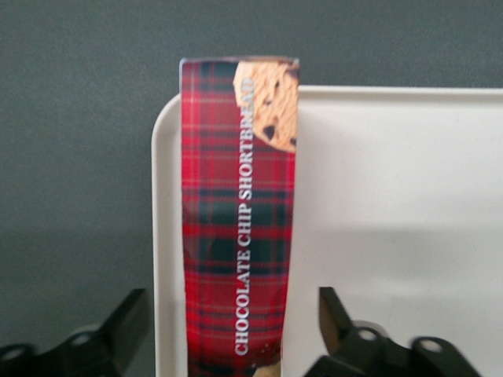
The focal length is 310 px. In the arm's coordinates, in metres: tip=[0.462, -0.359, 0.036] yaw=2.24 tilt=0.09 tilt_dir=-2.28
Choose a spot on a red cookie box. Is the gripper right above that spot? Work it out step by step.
Red cookie box: pixel (238, 220)
Going straight down, the gripper lands at: (231, 290)
Error right in the image ≈ 0.009 m
Error up in the image ≈ 0.047 m
Image right, in the arm's axes = (cos(yaw), sin(yaw)) = (cos(2.24), sin(2.24)) = (-0.620, 0.784)
Image up, in the arm's axes = (-sin(yaw), cos(yaw)) = (-0.784, -0.620)
Move = error right · image right + error up · image up = 0.009 · (-0.620, 0.784) + 0.047 · (-0.784, -0.620) = (-0.042, -0.022) m
Goal = tip + move = (0.462, -0.359) + (-0.042, -0.022) = (0.420, -0.381) m
Distance to move = √((-0.042)² + (-0.022)²) = 0.047 m
Lined up (within 0.02 m)? 0.047 ≥ 0.02, so no
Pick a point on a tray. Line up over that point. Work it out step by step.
Tray: pixel (393, 236)
Going straight down, the gripper lands at: (231, 290)
Error right in the image ≈ 0.099 m
Error up in the image ≈ 0.021 m
Image right, in the arm's axes = (cos(yaw), sin(yaw)) = (cos(2.24), sin(2.24)) = (-0.620, 0.784)
Image up, in the arm's axes = (-sin(yaw), cos(yaw)) = (-0.784, -0.620)
Move = error right · image right + error up · image up = 0.099 · (-0.620, 0.784) + 0.021 · (-0.784, -0.620) = (-0.078, 0.065) m
Goal = tip + move = (0.462, -0.359) + (-0.078, 0.065) = (0.384, -0.294) m
Distance to move = √((-0.078)² + 0.065²) = 0.102 m
Already lined up (within 0.02 m)? 0.102 ≥ 0.02, so no
